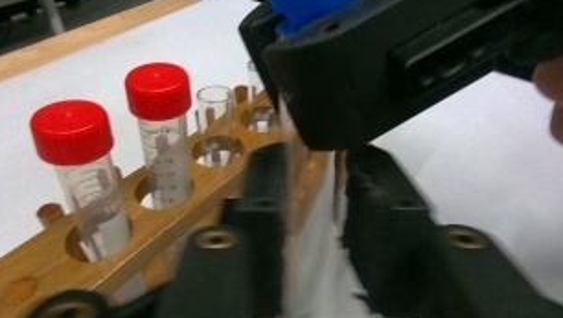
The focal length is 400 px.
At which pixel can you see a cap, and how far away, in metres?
[159, 92], 0.125 metres

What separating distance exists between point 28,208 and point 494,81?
0.413 m

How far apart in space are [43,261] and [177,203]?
1.89 inches

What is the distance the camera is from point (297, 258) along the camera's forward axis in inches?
3.47

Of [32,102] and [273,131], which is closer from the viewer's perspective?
[273,131]

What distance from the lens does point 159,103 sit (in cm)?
12.7

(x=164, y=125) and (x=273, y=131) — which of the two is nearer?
(x=164, y=125)

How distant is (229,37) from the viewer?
45.5 cm

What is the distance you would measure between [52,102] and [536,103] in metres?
0.437

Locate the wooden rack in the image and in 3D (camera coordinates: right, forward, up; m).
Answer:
(166, 215), at (-0.042, 0.146, -0.021)

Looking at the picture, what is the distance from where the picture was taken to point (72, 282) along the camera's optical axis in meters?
0.125

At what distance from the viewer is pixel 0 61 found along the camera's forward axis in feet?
1.457

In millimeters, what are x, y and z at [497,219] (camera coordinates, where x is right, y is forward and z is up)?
(142, 262, -40)

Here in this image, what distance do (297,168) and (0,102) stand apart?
0.373 meters

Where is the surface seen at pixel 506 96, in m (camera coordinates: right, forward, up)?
(0.211, 0.374, 0.059)

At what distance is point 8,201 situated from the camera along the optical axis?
0.860ft

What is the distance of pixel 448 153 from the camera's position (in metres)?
0.310

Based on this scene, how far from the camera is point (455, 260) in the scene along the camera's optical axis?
0.200 feet

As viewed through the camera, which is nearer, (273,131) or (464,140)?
(273,131)
